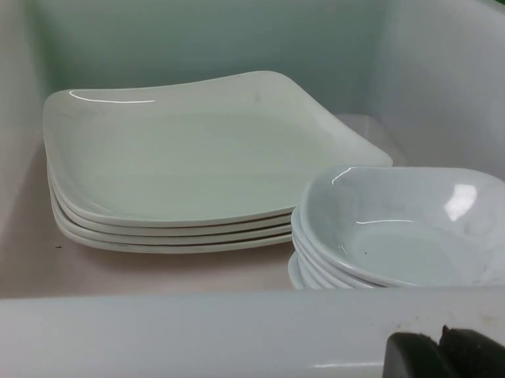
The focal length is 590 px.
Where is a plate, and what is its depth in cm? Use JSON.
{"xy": [197, 153], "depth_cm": 48.2}
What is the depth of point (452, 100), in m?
0.45
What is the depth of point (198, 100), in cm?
55.0
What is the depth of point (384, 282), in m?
0.27
